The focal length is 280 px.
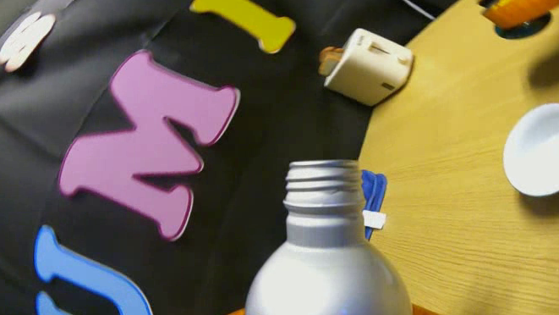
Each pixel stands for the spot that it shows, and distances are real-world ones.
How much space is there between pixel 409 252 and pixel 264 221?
1.006 ft

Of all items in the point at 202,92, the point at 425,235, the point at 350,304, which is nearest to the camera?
the point at 350,304

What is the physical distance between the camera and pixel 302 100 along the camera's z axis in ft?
2.04

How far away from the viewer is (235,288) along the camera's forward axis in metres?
0.49

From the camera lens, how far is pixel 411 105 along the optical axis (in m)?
0.46

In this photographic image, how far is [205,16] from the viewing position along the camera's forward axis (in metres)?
0.61

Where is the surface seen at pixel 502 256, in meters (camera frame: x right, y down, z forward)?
(0.184, 0.093, 0.154)

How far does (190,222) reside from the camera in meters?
0.49

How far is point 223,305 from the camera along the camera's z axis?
0.47m

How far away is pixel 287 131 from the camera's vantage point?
0.59 metres

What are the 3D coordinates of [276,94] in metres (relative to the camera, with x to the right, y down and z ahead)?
(-0.009, -0.164, 0.608)

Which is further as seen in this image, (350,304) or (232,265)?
(232,265)

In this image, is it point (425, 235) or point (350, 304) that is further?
point (425, 235)

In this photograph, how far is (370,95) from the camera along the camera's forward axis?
2.016 feet

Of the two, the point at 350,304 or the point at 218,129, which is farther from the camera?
the point at 218,129

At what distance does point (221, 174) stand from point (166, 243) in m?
0.19

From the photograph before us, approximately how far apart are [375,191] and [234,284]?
0.35 metres

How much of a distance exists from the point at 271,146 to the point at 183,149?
0.19 meters

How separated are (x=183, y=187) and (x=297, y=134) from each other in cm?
27.4

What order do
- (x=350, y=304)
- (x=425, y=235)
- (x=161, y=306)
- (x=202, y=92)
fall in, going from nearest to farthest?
(x=350, y=304) → (x=425, y=235) → (x=161, y=306) → (x=202, y=92)

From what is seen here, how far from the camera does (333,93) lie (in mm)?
648

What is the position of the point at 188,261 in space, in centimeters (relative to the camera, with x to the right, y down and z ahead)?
(-18.8, 22.2, 47.6)

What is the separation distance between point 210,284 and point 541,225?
1.771 ft
